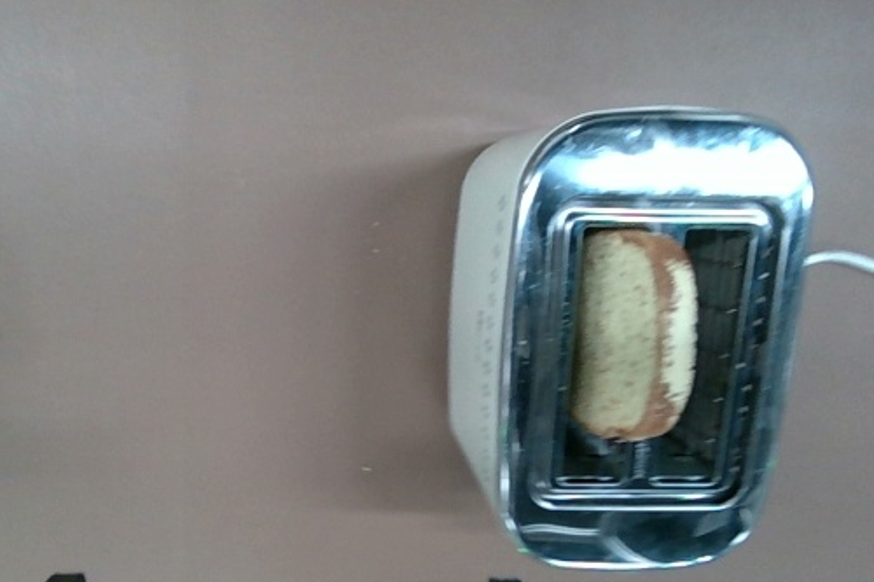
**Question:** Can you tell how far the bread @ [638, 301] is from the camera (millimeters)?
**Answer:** 318 mm

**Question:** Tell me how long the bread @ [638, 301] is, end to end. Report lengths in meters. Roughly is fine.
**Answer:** 0.10 m

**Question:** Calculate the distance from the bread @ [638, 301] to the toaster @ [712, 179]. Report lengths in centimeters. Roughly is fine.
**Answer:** 8 cm

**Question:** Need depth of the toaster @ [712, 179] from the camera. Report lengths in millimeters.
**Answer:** 331 mm

